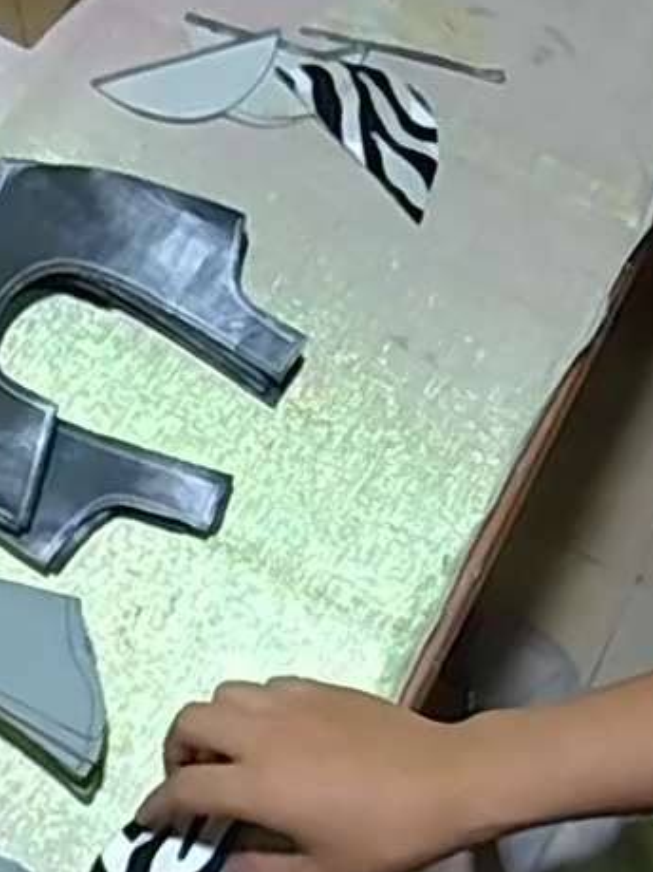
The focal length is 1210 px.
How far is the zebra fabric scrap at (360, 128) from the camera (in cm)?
65.6
